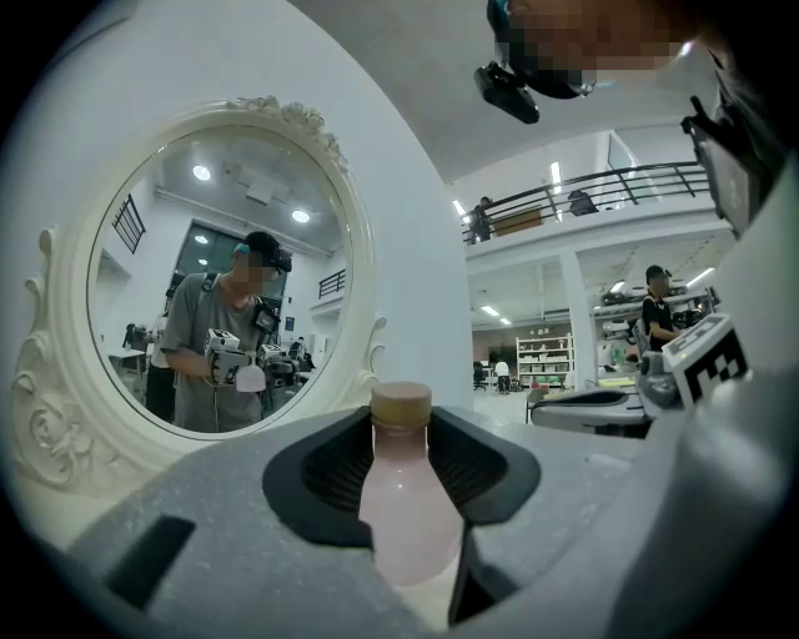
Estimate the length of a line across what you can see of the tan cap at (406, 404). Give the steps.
Real size ≈ 3.4 cm
Opposite edges: (371, 404), (431, 404)
Size in pixels = 431 − 371 = 60 px
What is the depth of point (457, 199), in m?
4.155
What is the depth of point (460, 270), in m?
1.005
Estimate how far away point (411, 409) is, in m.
0.096
